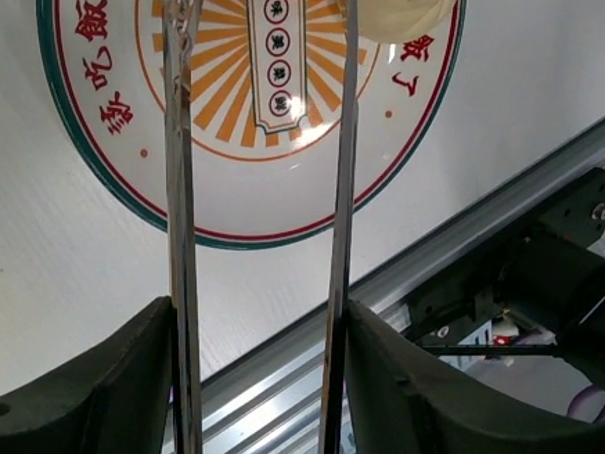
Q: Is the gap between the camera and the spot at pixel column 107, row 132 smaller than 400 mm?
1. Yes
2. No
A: 1
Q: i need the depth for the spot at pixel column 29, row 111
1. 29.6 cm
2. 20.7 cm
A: 2
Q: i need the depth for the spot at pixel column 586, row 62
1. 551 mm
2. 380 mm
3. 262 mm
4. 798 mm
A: 2
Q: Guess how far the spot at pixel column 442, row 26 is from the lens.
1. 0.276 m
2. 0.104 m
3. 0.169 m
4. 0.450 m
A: 1
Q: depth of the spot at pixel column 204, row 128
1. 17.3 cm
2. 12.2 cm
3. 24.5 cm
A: 3
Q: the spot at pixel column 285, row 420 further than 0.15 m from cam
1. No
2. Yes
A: 2
